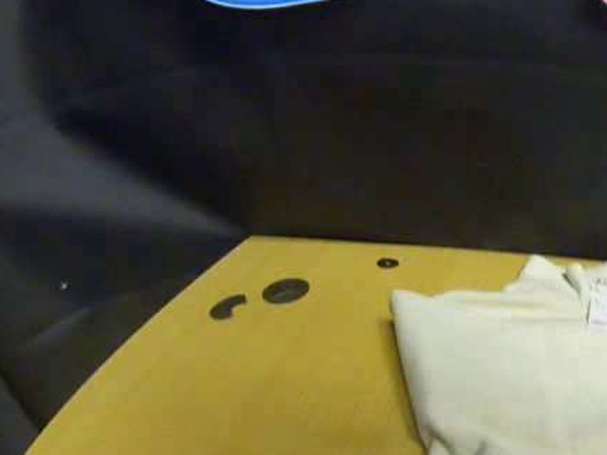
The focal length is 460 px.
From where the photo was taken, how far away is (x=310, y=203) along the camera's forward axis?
560 millimetres

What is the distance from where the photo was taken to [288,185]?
0.553 m

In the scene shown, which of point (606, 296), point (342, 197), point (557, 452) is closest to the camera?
point (557, 452)

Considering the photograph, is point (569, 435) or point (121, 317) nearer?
point (569, 435)

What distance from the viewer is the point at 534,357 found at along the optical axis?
276 mm

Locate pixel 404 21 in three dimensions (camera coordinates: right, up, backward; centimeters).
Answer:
(6.7, 21.2, -36.6)

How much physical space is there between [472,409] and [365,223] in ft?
1.077

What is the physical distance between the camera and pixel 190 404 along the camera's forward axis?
34.7 cm

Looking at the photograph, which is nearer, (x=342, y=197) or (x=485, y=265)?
(x=485, y=265)

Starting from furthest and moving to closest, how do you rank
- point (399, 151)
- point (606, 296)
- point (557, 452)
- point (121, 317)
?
point (121, 317) → point (399, 151) → point (606, 296) → point (557, 452)

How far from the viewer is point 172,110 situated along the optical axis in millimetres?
537

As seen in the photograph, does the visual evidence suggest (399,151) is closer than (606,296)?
No

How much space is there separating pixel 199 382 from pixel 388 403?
175mm

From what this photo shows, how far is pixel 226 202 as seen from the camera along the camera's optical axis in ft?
2.033

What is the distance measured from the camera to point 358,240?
0.569 m

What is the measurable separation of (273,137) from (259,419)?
33.5cm

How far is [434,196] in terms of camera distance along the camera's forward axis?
47.8cm

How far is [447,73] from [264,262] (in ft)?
1.092

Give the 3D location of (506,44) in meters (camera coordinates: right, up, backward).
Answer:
(0.152, 0.189, -0.338)

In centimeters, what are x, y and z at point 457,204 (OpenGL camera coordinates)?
(16.5, 3.0, -47.0)

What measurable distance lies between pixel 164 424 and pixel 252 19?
1.357ft

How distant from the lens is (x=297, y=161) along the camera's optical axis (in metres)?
0.521

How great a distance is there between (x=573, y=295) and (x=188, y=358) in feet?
1.262
